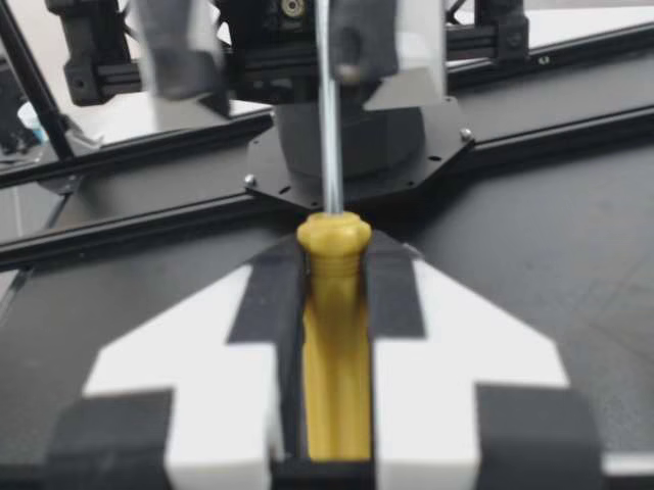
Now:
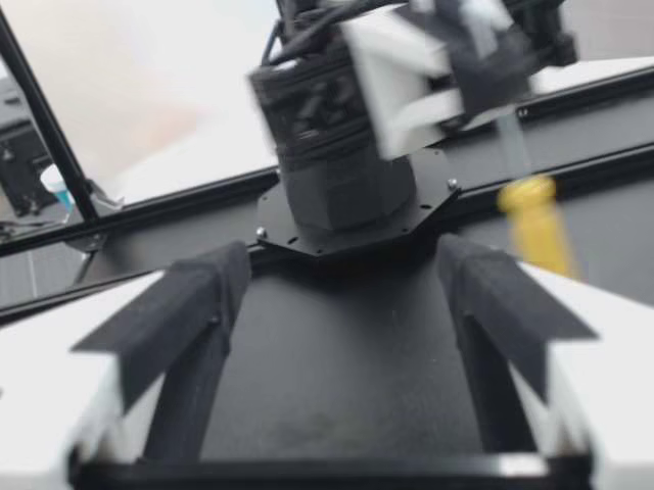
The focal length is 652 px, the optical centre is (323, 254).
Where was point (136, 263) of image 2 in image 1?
[115, 208]
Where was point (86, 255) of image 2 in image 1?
[59, 197]
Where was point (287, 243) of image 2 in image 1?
[279, 193]
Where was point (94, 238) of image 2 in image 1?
[69, 179]
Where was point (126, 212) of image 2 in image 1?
[104, 153]
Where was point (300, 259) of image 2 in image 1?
[292, 211]
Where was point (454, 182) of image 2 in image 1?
[467, 132]
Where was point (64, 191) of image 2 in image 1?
[39, 127]
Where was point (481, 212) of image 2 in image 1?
[496, 168]
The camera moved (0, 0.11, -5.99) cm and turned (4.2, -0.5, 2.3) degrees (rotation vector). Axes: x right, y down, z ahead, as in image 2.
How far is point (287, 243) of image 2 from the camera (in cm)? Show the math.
In image 1: (279, 193)
Lens distortion: small
With the camera's turn undone = (279, 193) rotated by (-4.2, 0.5, -2.3) degrees = (283, 243)
Parallax in x = 283 - 287 = -4 px, too small to triangulate
Estimated depth ~ 60.9 cm
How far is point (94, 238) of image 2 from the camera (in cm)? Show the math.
In image 1: (69, 179)
Lens distortion: small
With the camera's turn undone = (69, 179) rotated by (-4.2, 0.5, -2.3) degrees = (75, 237)
Parallax in x = 75 - 94 = -19 px
Pixels from centre = 75 - 323 = -248 px
Depth = (focal length * move right - pixels from centre * move ahead) / parallax = (652 * 0 - (-248) * (-5.99)) / (-19) = (0 - 1485.52) / (-19) = -1485.52 / (-19) = 78.2 cm
